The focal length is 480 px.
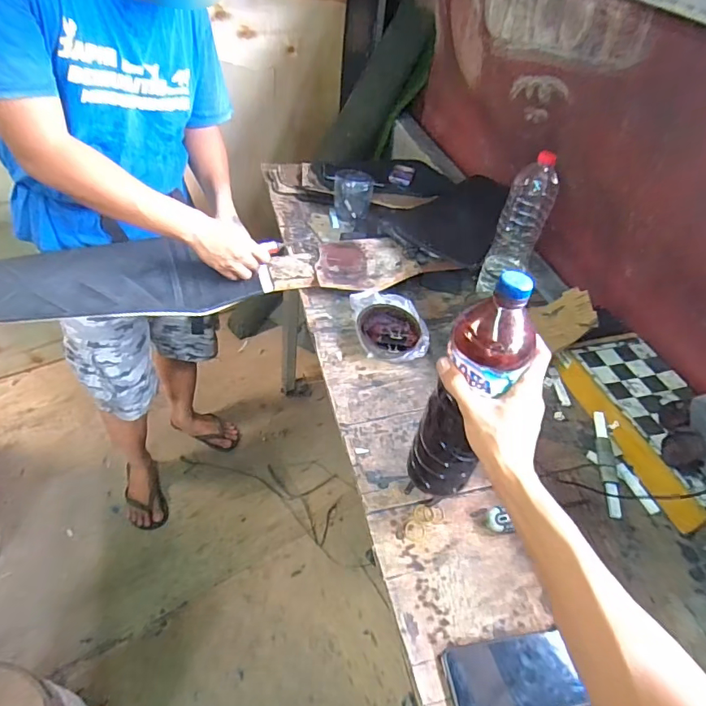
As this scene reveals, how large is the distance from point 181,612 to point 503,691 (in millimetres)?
1022

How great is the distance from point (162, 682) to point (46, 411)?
3.229 ft

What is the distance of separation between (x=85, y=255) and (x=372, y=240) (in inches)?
22.86

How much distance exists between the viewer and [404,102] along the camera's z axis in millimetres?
1715

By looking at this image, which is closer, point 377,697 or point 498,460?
point 498,460

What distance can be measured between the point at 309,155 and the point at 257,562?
138.1cm

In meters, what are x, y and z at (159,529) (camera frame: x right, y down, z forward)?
(-0.569, 0.520, 1.400)

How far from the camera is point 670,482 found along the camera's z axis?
0.691 m

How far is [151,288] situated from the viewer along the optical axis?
34.74 inches

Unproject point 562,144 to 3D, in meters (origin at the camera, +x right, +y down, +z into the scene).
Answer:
(0.441, -0.438, 1.002)

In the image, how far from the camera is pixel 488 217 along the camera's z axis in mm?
1085

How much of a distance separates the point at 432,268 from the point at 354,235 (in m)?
0.195

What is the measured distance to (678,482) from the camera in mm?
682

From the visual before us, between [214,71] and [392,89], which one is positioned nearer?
[214,71]

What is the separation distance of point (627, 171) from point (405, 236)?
16.69 inches

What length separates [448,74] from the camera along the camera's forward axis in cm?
152.3

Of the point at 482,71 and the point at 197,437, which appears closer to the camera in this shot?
the point at 482,71

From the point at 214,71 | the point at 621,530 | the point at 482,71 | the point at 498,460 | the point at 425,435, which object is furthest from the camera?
the point at 482,71

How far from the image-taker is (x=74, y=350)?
1101 millimetres

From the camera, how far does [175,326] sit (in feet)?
4.154

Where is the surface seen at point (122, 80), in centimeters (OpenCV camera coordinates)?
(-40.2, -47.4, 84.7)

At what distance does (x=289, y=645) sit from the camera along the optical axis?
3.979 ft

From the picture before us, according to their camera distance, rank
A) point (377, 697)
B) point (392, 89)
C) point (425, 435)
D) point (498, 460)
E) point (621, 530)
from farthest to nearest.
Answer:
point (392, 89) > point (377, 697) > point (621, 530) > point (425, 435) > point (498, 460)
